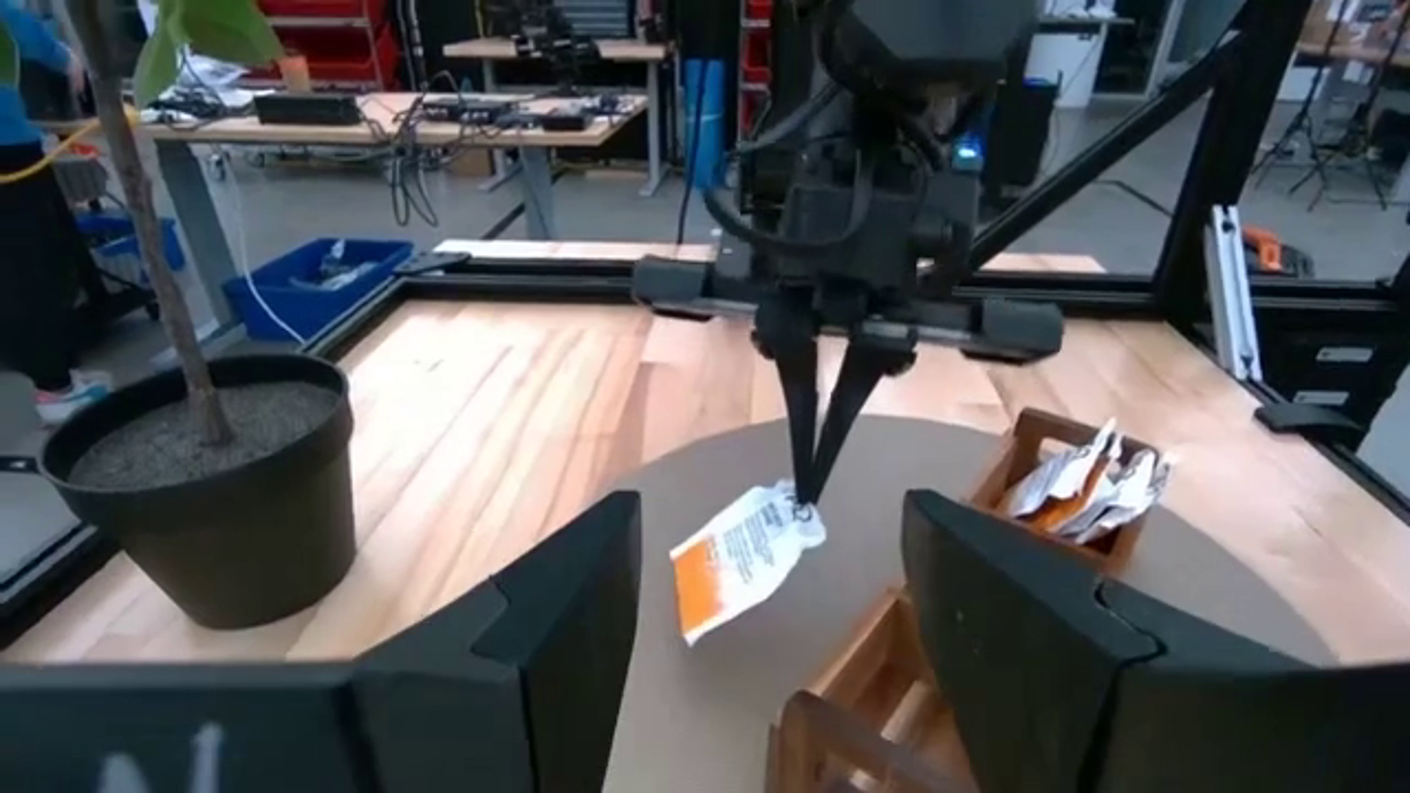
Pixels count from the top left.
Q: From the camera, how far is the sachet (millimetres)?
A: 319
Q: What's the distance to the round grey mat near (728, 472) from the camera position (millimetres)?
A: 447
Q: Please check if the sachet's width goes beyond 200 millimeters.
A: no
